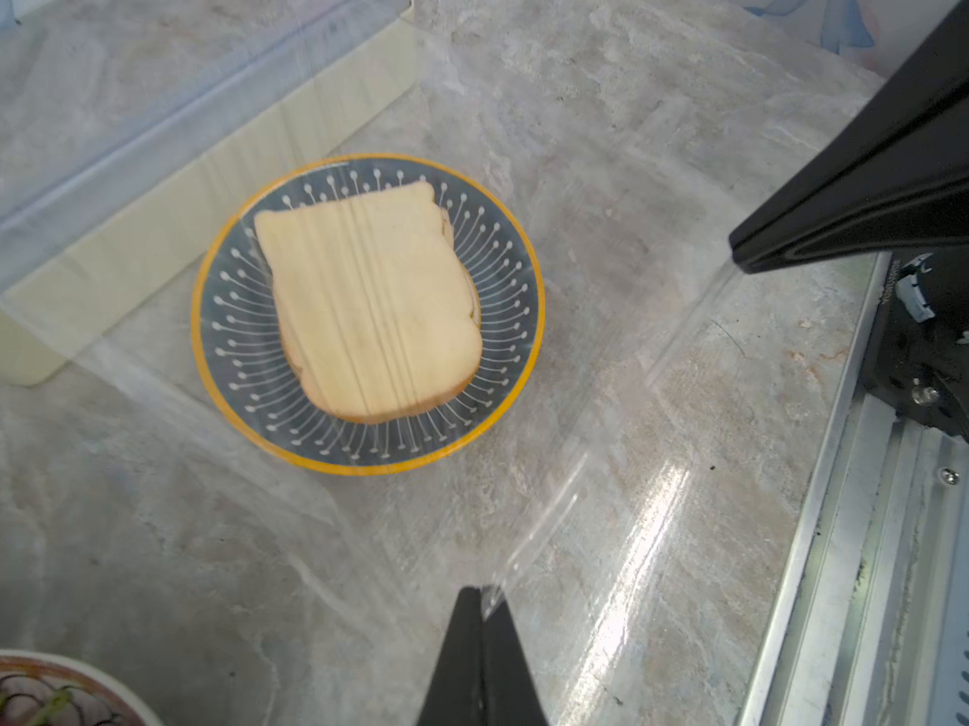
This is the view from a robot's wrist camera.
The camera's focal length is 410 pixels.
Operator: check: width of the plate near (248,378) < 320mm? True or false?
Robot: True.
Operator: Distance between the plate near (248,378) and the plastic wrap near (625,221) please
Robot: 285mm.
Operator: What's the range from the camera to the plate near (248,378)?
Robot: 233mm.
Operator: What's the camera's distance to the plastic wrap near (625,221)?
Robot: 321mm.
